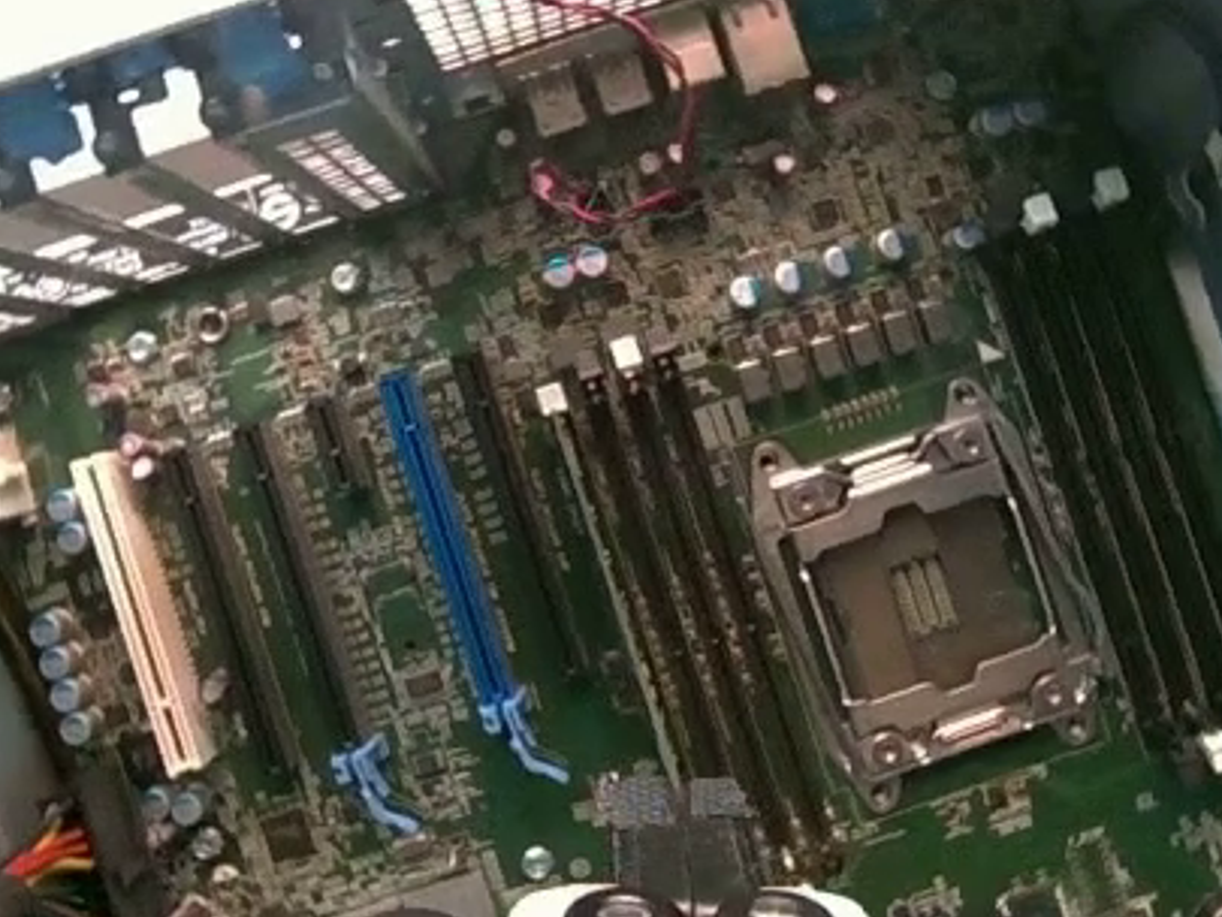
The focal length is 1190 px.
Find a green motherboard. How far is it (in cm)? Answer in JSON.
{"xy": [592, 396], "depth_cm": 31.5}
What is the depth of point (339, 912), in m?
0.32
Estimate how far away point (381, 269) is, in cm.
32.5
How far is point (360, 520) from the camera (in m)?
0.32
